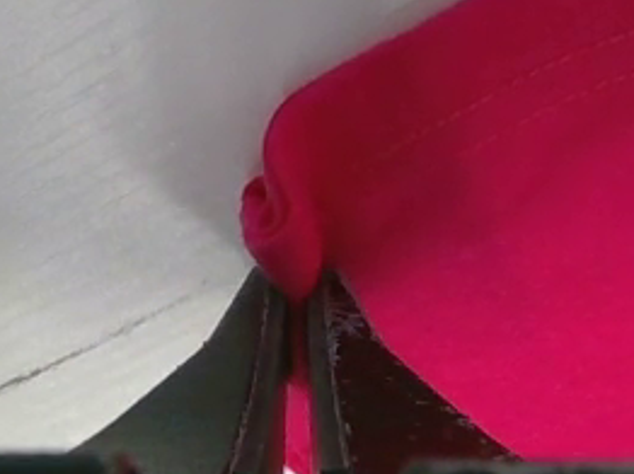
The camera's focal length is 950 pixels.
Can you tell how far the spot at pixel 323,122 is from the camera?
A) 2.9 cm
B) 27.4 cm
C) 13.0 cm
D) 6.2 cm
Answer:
C
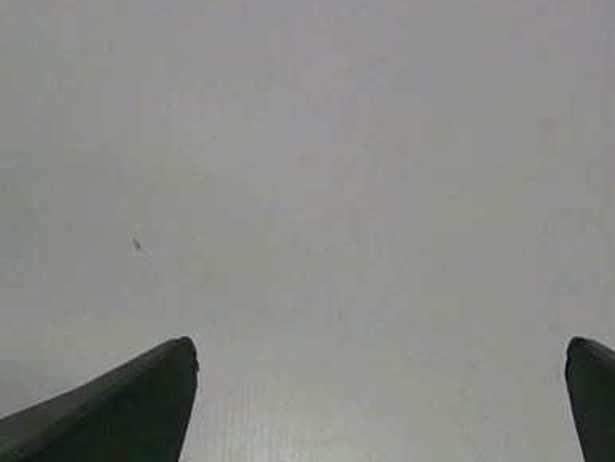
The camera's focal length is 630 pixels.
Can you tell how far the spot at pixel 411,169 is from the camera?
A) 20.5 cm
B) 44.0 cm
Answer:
B
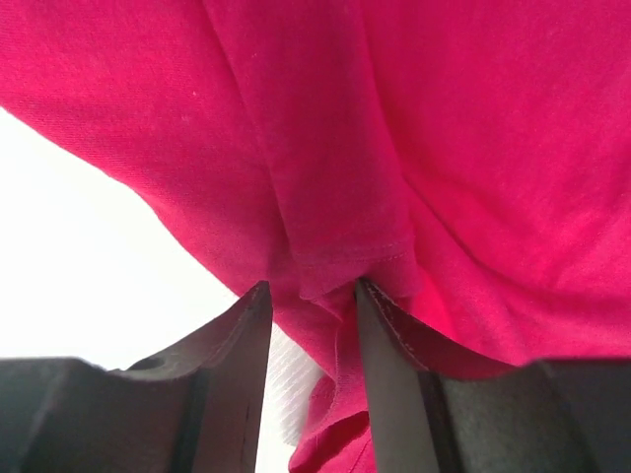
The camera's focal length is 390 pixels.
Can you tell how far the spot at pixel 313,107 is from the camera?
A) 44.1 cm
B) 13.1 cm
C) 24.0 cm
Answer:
B
